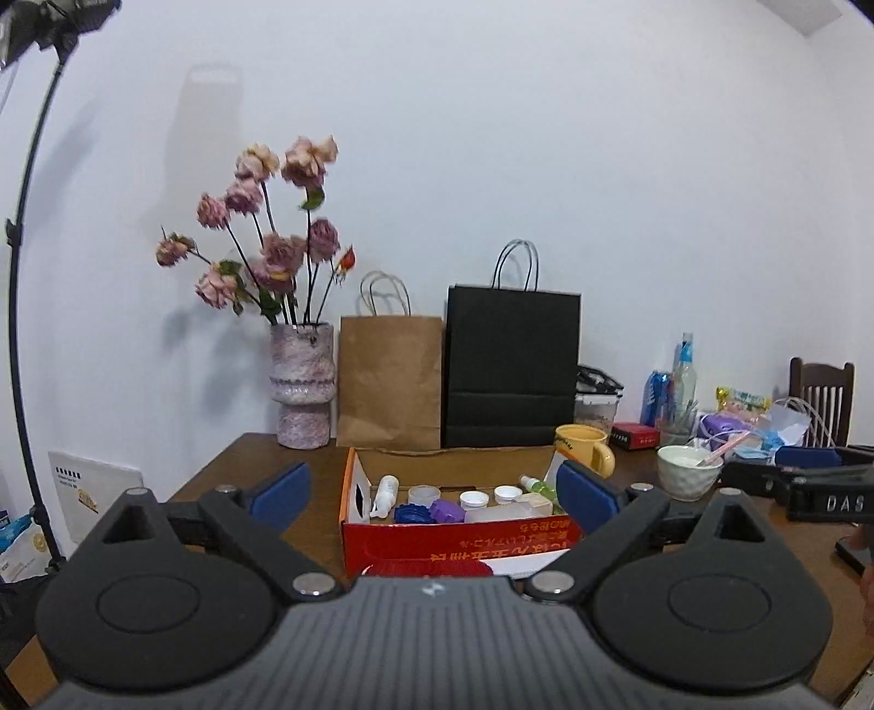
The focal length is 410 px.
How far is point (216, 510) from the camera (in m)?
0.081
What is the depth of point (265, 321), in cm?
83.2
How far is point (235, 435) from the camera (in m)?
0.860
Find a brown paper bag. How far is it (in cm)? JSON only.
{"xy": [389, 380], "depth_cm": 79.7}
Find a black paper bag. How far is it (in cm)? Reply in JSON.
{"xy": [511, 353], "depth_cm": 76.3}
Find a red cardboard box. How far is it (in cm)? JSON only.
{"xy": [456, 472], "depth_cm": 61.9}
